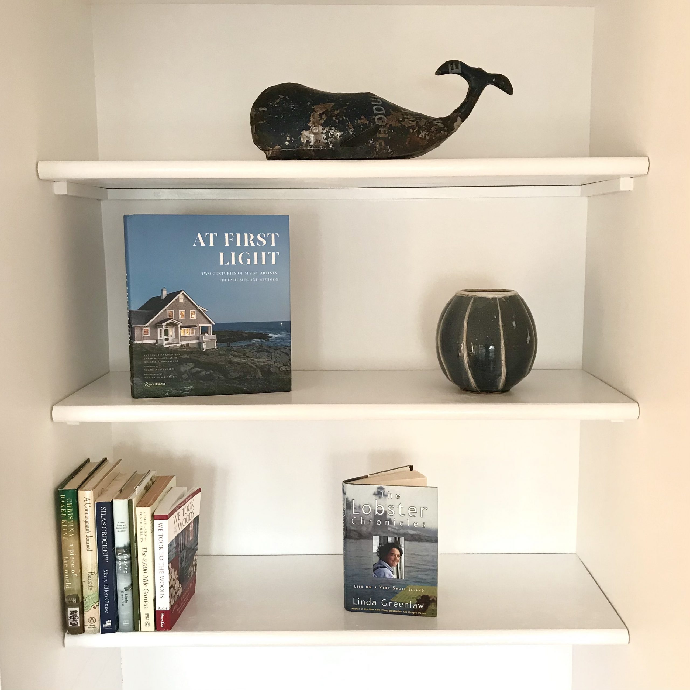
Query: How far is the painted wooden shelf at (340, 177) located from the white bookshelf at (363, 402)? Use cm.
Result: 35.8 cm or so.
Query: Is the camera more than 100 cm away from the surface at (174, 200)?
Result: yes
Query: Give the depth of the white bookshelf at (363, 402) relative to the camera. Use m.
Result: Maybe 1.650 m.
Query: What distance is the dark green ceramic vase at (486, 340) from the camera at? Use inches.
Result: That's 64.5 in.
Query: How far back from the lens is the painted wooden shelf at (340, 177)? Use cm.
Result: About 161.2 cm from the camera.
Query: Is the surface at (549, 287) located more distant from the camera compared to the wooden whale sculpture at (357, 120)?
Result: yes
